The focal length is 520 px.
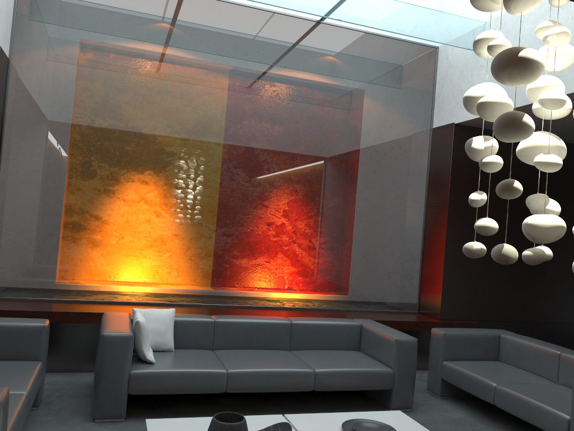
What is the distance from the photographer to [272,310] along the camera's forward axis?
5.99m

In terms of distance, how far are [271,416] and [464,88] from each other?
445 cm

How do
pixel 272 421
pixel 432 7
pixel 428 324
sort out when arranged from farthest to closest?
pixel 428 324 > pixel 432 7 > pixel 272 421

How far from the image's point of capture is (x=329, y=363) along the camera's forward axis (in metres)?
4.63

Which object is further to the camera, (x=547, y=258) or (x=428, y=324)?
(x=428, y=324)

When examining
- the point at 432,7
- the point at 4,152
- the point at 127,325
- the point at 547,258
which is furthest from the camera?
the point at 432,7

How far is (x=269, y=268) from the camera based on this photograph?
6.12 meters

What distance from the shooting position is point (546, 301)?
269 inches

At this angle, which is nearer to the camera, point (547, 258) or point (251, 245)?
point (547, 258)

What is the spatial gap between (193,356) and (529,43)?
4.49 m

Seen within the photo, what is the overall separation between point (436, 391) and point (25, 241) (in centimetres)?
441

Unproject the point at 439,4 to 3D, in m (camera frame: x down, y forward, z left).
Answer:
(-2.28, 5.64, -1.66)

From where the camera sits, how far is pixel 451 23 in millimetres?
5824

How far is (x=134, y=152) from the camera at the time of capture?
18.5ft

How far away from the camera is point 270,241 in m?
6.12

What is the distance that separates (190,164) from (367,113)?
2.31 m

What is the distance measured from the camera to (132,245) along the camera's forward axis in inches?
221

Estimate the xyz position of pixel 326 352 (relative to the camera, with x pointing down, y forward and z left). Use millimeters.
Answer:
(1319, 5043, -383)

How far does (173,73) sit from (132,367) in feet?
10.6

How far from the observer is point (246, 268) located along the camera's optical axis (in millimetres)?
6025

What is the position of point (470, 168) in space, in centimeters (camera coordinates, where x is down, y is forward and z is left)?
(-58, 644, -227)

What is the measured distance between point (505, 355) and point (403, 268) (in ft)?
5.74

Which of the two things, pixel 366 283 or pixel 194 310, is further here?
pixel 366 283
